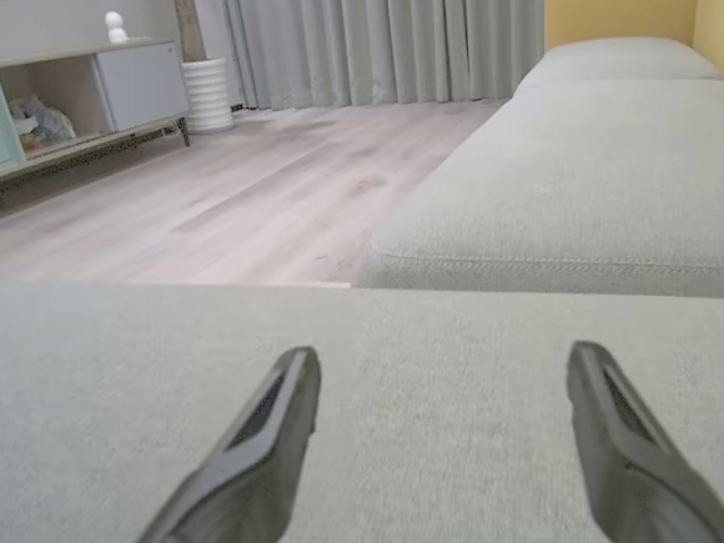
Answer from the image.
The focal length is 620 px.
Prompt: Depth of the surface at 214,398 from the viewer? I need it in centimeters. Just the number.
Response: 32.8

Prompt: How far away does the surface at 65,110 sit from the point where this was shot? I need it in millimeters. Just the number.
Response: 2766

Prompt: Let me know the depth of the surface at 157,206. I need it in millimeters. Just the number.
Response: 2207

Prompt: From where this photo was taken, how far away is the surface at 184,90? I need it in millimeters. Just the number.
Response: 3102

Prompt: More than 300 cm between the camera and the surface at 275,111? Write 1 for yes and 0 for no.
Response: 1

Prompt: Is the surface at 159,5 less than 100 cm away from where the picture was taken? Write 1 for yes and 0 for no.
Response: 0

